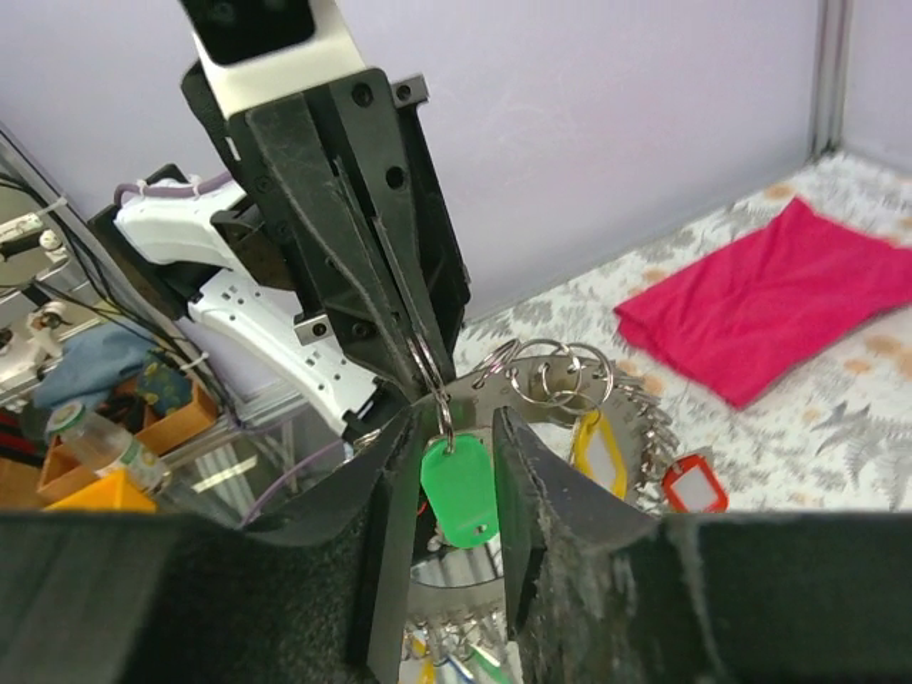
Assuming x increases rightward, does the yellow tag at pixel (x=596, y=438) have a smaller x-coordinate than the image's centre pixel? no
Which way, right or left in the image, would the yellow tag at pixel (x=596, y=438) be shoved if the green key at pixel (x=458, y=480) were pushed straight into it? right
